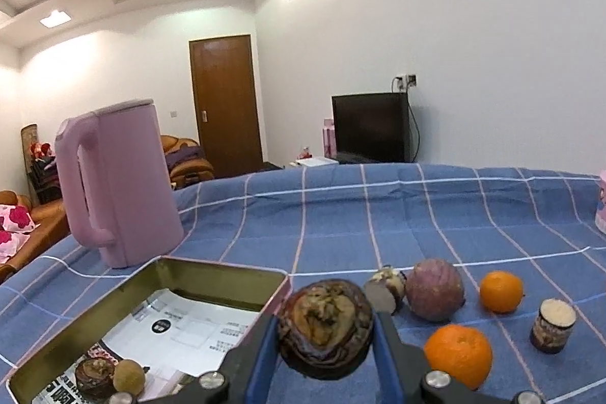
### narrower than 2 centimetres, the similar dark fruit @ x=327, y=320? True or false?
false

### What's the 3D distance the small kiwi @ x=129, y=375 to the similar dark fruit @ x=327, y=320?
about 15.7 centimetres

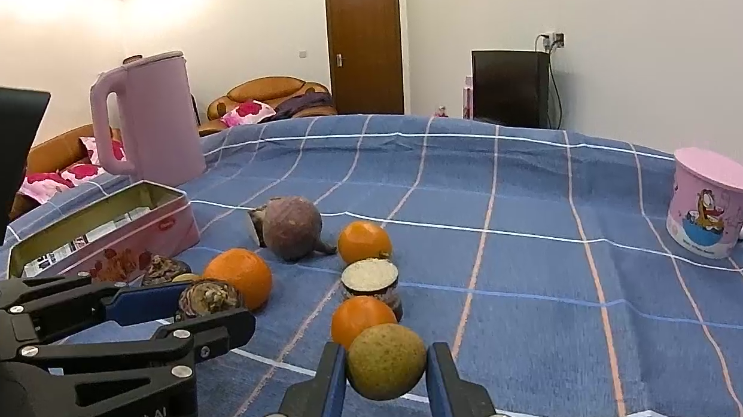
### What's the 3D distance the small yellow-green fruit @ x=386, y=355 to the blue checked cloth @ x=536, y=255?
about 19.9 centimetres

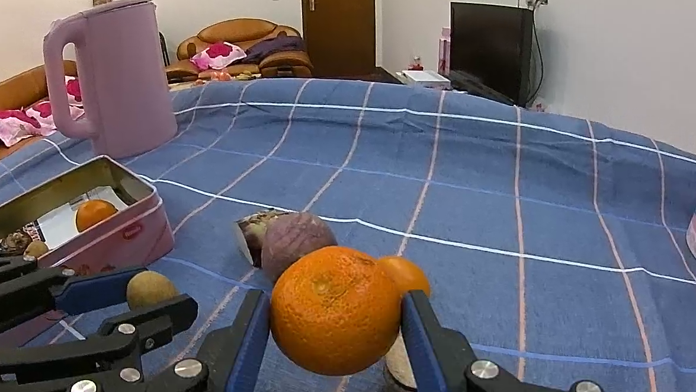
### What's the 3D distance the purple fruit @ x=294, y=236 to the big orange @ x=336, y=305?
about 10.0 centimetres

